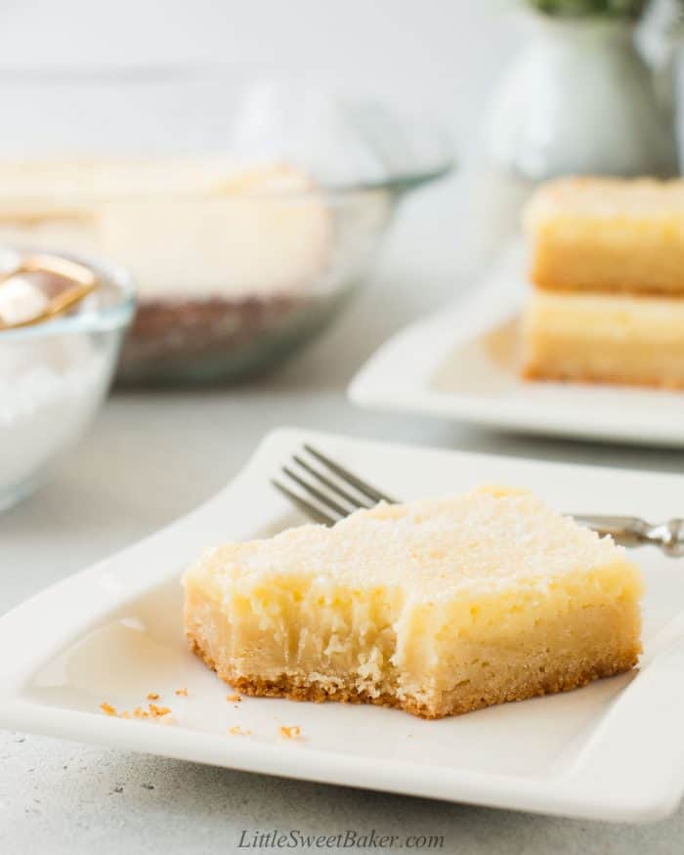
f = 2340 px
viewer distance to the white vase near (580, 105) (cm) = 105.5
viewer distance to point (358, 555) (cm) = 61.9
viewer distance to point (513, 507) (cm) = 65.0
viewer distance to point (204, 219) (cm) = 88.6
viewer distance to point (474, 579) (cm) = 60.2
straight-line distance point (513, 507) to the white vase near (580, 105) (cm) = 44.3
